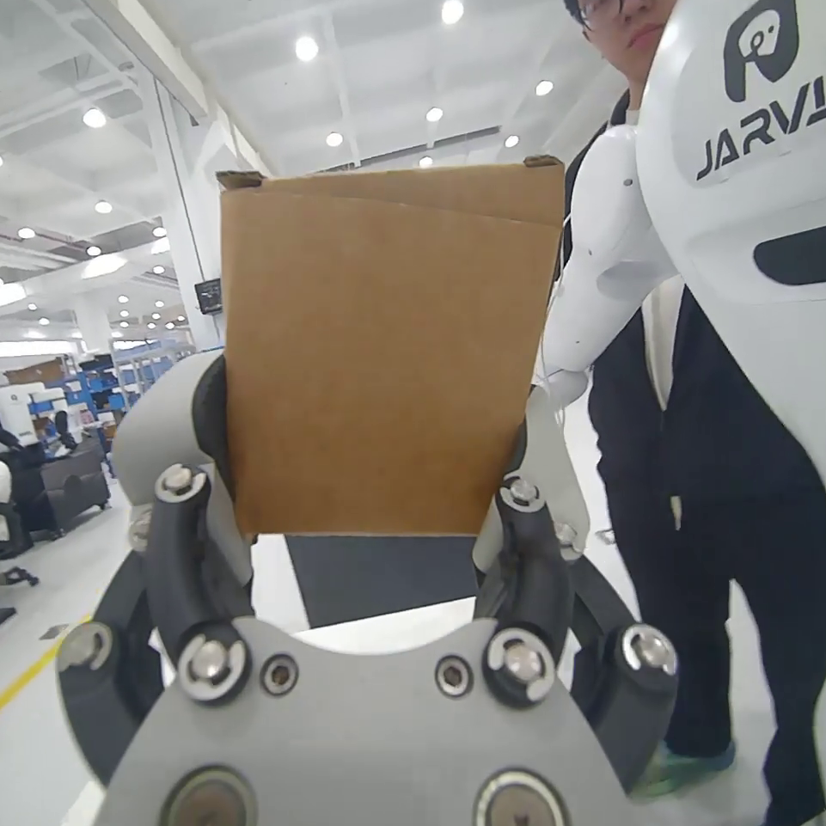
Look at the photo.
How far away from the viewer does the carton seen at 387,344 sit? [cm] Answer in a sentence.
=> The carton seen at 387,344 sits 10.1 centimetres from the camera.
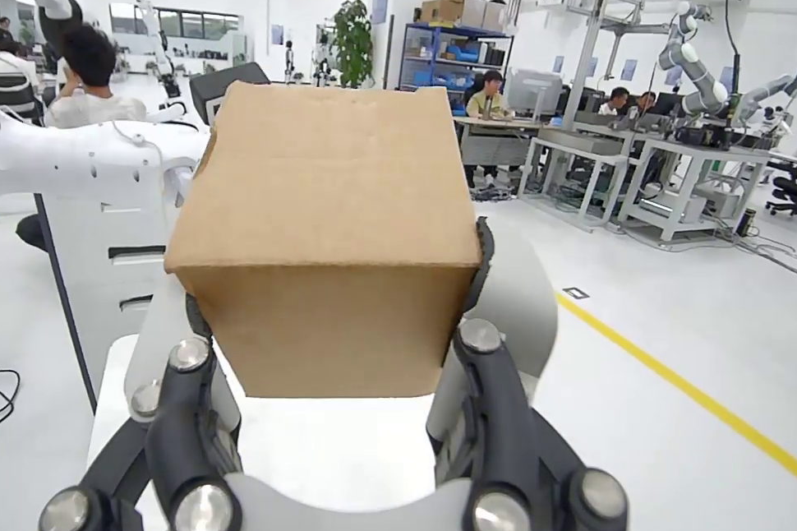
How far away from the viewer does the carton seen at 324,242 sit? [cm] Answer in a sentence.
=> The carton seen at 324,242 sits 9.9 centimetres from the camera.
